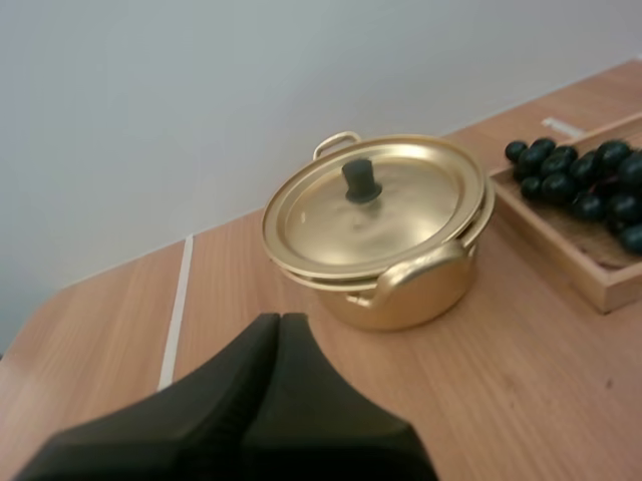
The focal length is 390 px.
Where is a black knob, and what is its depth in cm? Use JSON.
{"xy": [364, 189], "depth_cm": 28.3}
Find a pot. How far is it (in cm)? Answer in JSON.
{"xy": [375, 225], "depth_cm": 26.5}
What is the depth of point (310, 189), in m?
0.337
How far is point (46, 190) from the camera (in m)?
0.441
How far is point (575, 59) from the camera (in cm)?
47.7
